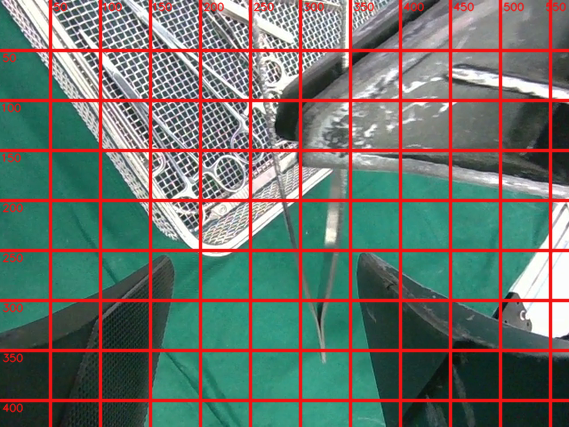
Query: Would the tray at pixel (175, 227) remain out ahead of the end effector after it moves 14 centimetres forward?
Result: No
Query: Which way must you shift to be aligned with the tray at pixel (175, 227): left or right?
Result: Left
